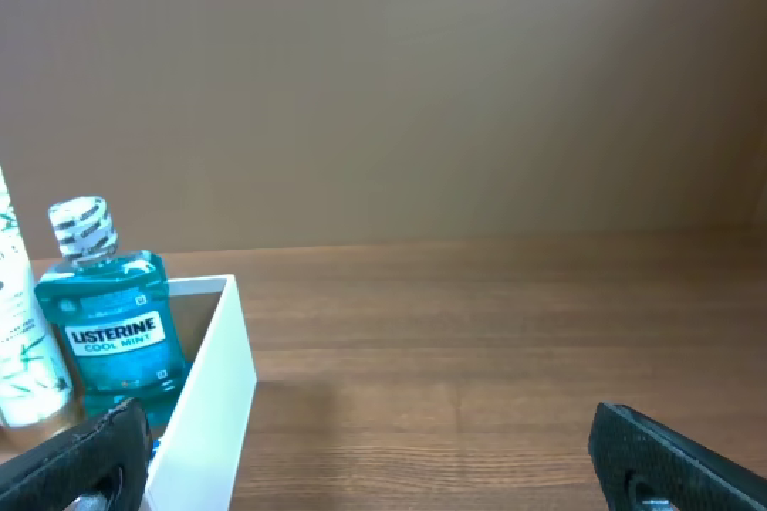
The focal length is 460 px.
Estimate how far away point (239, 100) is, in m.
0.556
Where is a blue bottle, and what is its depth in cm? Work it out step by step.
Position in the image: (104, 288)
Edge pixels: (62, 334), (168, 290)
Apparent size = √((168 - 62)² + (334 - 290)²) = 115 px
Real size ≈ 7.2 cm
Distance from the camera = focal length × real size / apparent size = 460 × 7.2 / 115 = 28.8 cm
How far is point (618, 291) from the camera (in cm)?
49.3
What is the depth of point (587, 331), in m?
0.432
